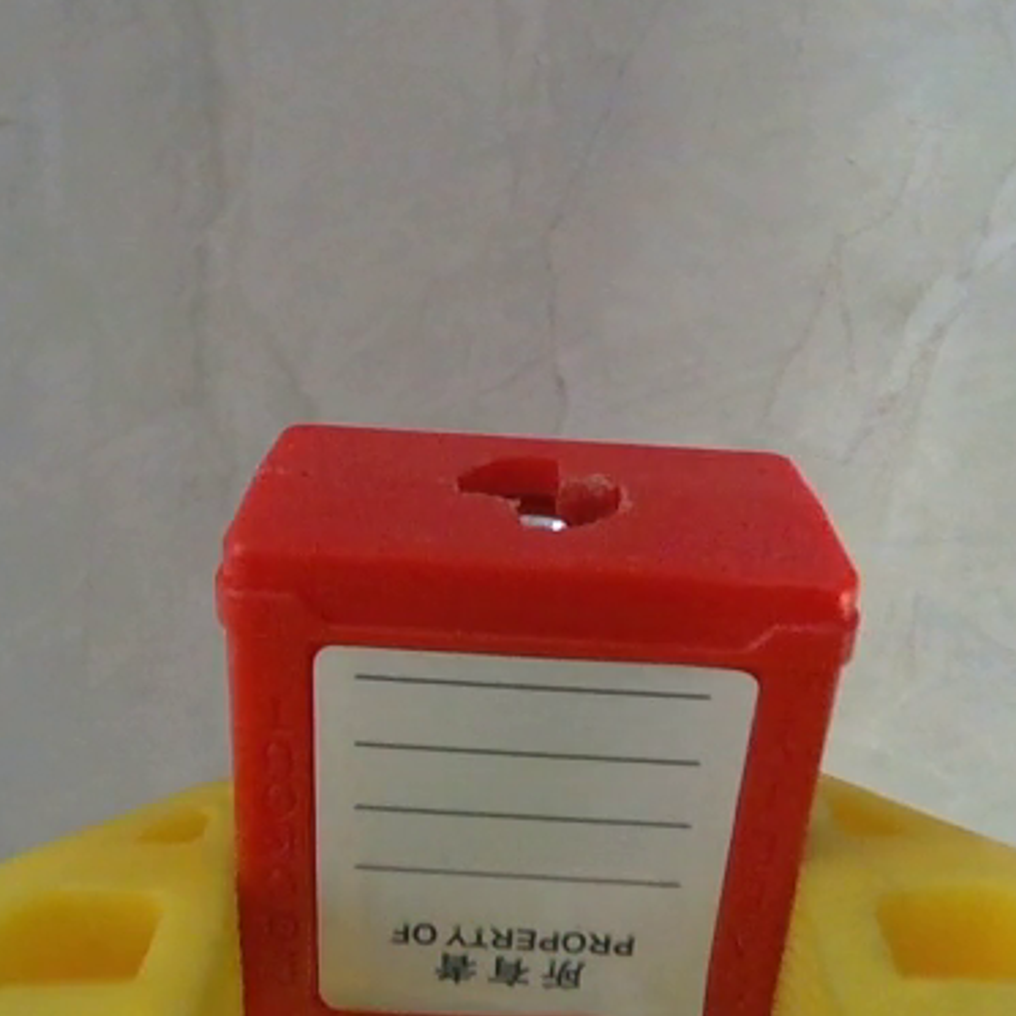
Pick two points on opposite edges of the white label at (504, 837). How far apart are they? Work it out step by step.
Actual size: about 2.6 cm
Opposite edges: (317, 824), (724, 853)
Apparent size = sqrt((724 - 317)^2 + (853 - 824)^2) = 408 px
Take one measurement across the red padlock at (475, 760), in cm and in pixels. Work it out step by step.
Actual size: about 3.6 cm
Opposite edges: (236, 747), (813, 780)
Apparent size = sqrt((813 - 236)^2 + (780 - 747)^2) = 578 px
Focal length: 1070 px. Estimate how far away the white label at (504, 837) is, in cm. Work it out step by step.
Depth = focal length * actual size / apparent size = 1070 * 2.6 / 408 = 6.8 cm
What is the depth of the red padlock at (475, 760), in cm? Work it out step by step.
Depth = focal length * actual size / apparent size = 1070 * 3.6 / 578 = 6.7 cm
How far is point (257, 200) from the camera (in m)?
0.360
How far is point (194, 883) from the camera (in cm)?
7.2
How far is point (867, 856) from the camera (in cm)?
7.5
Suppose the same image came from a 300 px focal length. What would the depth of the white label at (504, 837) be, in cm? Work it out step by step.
Depth = focal length * actual size / apparent size = 300 * 2.6 / 408 = 1.9 cm
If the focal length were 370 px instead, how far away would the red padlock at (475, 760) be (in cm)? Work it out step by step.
Depth = focal length * actual size / apparent size = 370 * 3.6 / 578 = 2.3 cm
